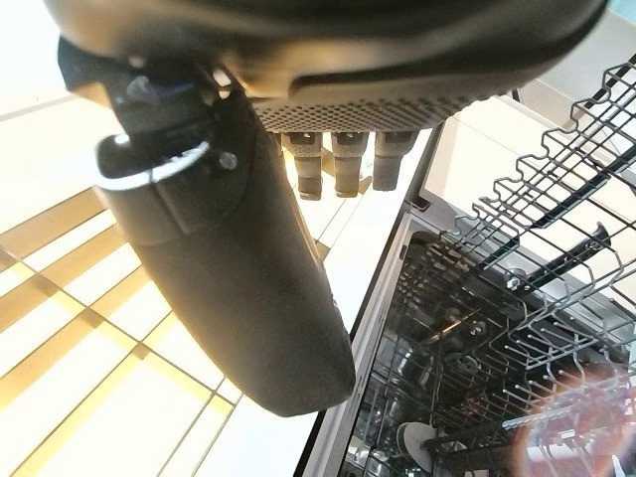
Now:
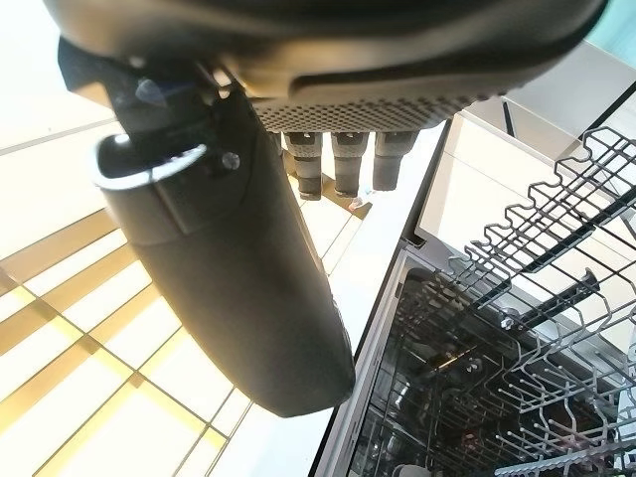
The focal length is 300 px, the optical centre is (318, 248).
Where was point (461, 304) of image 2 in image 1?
[466, 265]
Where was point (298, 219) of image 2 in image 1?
on the gripper
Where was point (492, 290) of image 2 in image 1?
[499, 249]
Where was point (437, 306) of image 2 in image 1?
[442, 268]
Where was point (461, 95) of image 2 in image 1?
on the gripper
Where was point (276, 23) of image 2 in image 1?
on the gripper
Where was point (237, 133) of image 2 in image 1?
on the gripper
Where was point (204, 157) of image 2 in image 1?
on the gripper
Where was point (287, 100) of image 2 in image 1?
on the gripper
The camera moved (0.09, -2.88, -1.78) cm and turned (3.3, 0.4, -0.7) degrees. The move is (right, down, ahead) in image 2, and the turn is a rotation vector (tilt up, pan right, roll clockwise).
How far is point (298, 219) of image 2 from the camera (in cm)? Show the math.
In image 1: it moves with the camera, so can't triangulate
Estimated depth ≈ 7.0 cm
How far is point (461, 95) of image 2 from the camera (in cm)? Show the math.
In image 1: it moves with the camera, so can't triangulate
Estimated depth ≈ 6.3 cm
